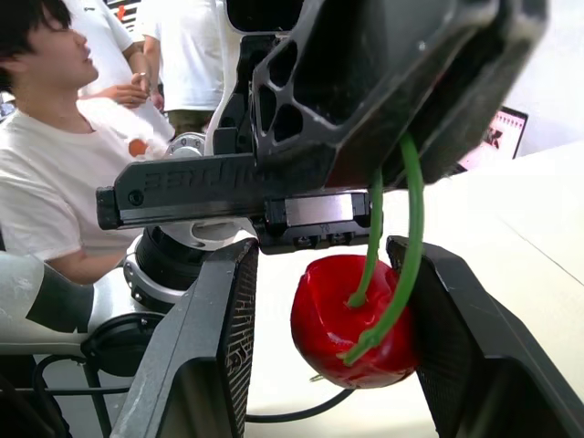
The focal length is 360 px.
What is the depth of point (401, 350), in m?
0.072
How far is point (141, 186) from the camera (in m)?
0.095
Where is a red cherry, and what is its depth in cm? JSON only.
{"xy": [327, 328], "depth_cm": 7.1}
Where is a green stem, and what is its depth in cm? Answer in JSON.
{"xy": [370, 338], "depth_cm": 6.7}
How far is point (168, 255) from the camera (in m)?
0.238
